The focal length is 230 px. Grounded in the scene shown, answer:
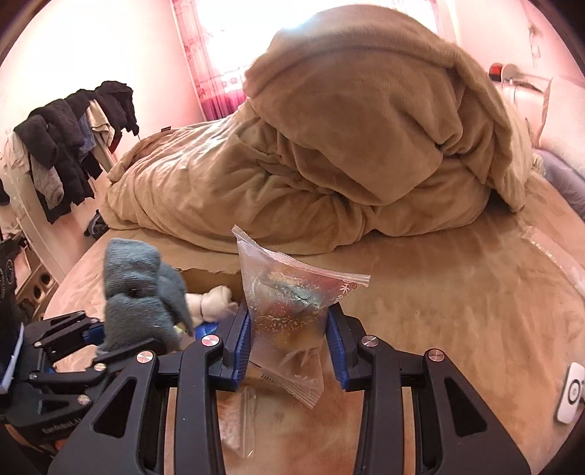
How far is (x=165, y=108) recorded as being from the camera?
6.452ft

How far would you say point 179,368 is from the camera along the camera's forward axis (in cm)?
6.5

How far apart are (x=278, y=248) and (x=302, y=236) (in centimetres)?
4.9

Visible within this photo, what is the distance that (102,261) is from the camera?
52.1 centimetres

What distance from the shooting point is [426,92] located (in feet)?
0.531

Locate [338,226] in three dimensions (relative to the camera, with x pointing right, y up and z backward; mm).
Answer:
(82, 22, -370)

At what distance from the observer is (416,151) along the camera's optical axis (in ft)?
0.736

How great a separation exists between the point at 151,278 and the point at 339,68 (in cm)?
24.0

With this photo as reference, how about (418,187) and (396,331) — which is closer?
(396,331)

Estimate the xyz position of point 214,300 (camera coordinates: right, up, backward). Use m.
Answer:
(-0.099, -0.082, -0.282)

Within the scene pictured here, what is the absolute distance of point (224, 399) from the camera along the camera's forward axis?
8.48 inches

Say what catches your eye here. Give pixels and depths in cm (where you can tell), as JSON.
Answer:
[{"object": "heaped tan duvet", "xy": [347, 146], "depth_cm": 23.1}, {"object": "white remote", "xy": [570, 394]}]

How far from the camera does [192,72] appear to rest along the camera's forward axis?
2158 mm

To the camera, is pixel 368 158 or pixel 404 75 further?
pixel 368 158

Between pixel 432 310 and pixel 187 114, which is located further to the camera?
pixel 187 114

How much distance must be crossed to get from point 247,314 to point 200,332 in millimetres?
216

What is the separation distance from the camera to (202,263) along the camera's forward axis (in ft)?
1.385

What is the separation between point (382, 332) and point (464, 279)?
0.168 m
